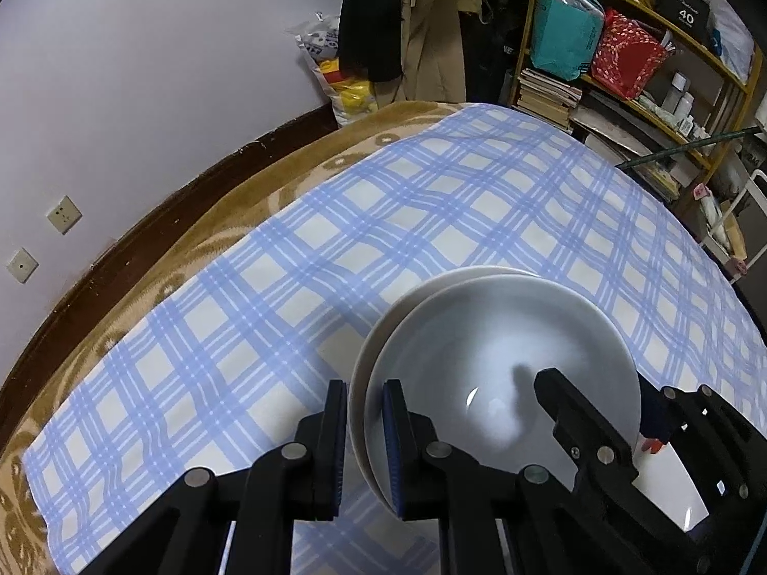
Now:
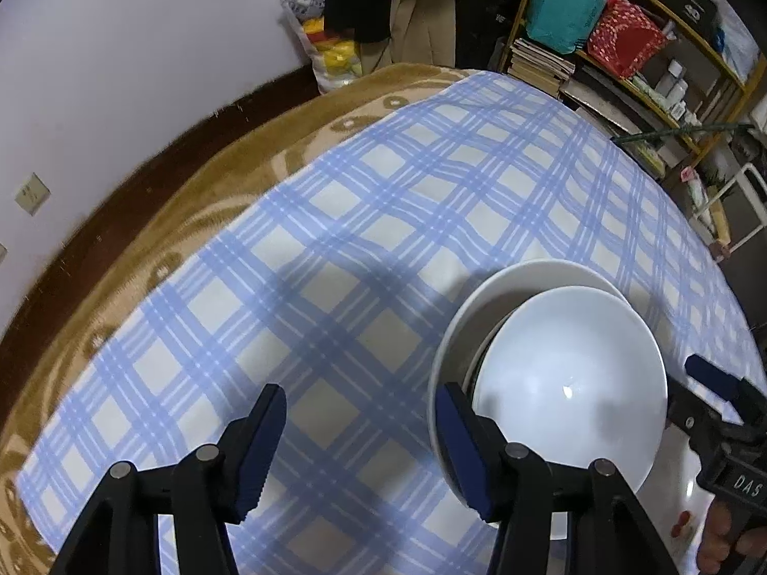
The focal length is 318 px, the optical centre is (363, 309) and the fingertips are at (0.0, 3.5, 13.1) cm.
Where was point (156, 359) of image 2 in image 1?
[154, 360]
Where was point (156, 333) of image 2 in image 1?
[156, 339]
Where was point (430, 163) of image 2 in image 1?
[407, 194]
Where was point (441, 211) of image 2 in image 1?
[409, 237]
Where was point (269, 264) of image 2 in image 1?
[254, 286]
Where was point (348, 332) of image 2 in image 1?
[308, 343]
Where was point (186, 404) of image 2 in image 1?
[174, 400]
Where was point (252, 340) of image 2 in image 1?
[232, 349]
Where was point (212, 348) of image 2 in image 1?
[199, 354]
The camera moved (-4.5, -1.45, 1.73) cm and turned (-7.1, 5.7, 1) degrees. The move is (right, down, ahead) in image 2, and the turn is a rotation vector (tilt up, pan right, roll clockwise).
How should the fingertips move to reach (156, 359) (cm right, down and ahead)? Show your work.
Same point in image 1: (154, 360)
Lens distortion: too large to triangulate
Depth: about 17.3 cm
Right of the camera: about -13.4 cm
Down from the camera: about 3.2 cm
From the fingertips = (right, down, depth) - fingertips = (-13.4, 3.2, 17.3) - (0.0, 3.5, 13.1) = (-13.4, -0.3, 4.2) cm
Would closing now pinch that exact spot? no
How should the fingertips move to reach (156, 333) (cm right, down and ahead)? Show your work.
Same point in image 1: (156, 339)
Lens distortion: too large to triangulate
Depth: about 17.9 cm
Right of the camera: about -13.8 cm
Down from the camera: about 1.6 cm
From the fingertips = (right, down, depth) - fingertips = (-13.8, 1.6, 17.9) - (0.0, 3.5, 13.1) = (-13.8, -1.9, 4.8) cm
Would closing now pinch that exact spot? no
